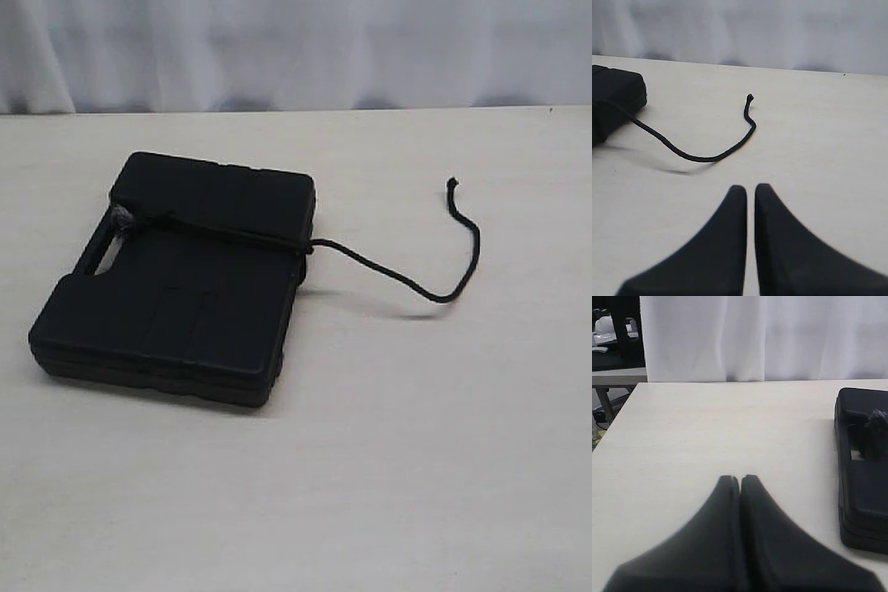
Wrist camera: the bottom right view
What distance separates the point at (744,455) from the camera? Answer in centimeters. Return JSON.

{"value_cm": 45.7}

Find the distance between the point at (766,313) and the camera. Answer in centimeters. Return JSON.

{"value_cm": 58.6}

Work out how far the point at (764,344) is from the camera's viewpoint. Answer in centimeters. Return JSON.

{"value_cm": 63.7}

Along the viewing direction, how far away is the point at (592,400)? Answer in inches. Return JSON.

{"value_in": 94.6}

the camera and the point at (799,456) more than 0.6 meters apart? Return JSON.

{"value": false}

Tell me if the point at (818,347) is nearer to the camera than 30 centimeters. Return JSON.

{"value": false}

